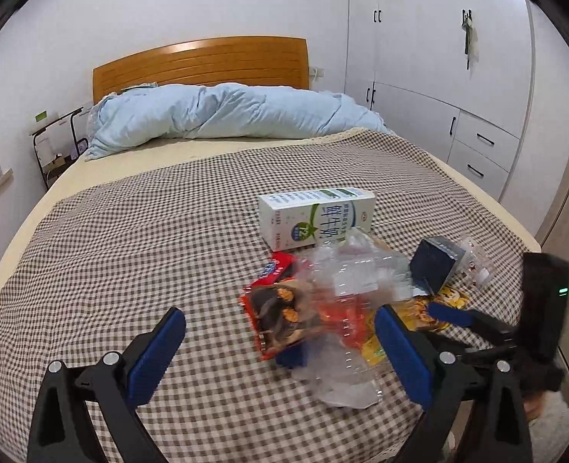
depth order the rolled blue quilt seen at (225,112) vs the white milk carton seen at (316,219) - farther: The rolled blue quilt.
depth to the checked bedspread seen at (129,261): 359 mm.
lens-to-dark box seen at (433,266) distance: 278 mm.
